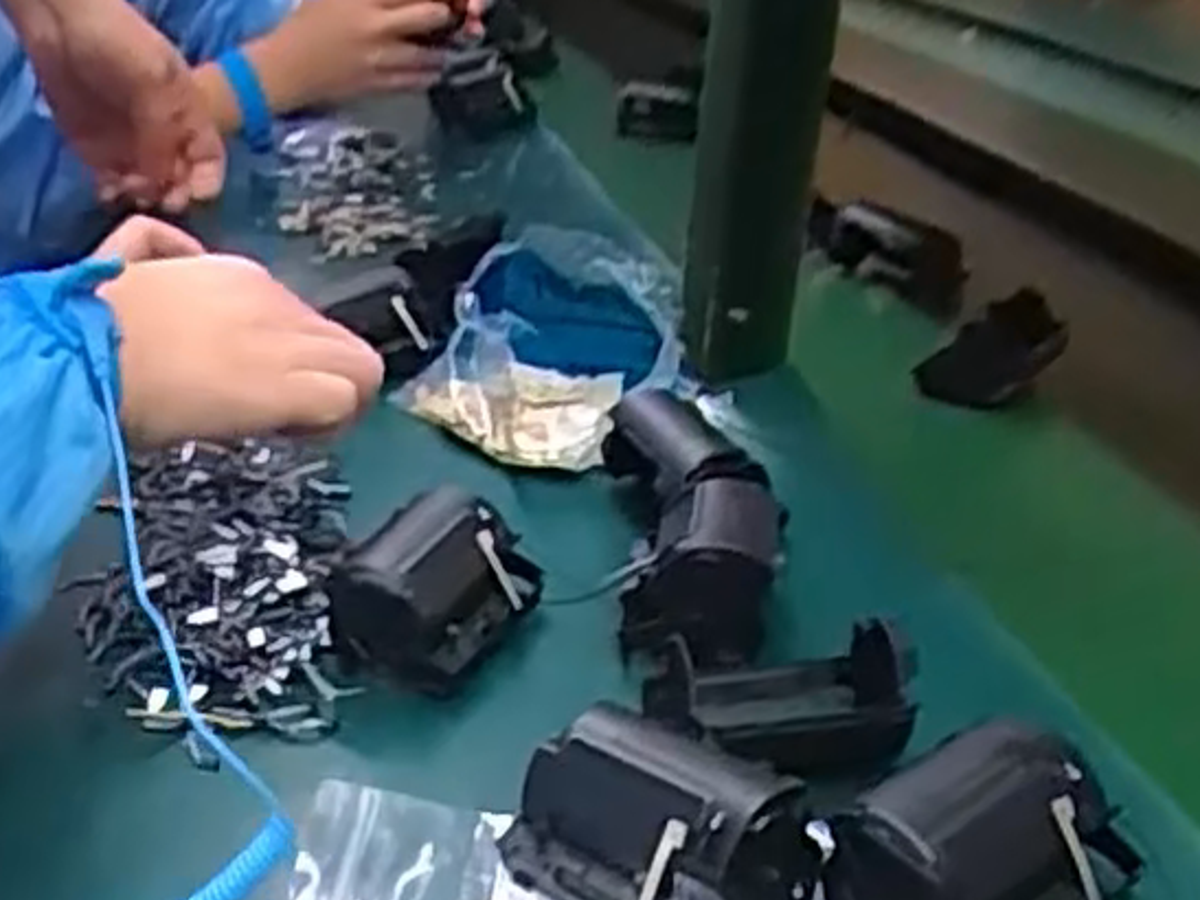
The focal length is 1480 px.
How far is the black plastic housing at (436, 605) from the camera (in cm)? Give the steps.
Edges: (502, 517), (360, 663)
Real size ≈ 6.5 cm
Apparent size = sqrt((502 - 360)^2 + (663 - 517)^2) = 204 px
Depth = focal length * real size / apparent size = 1480 * 6.5 / 204 = 47.2 cm
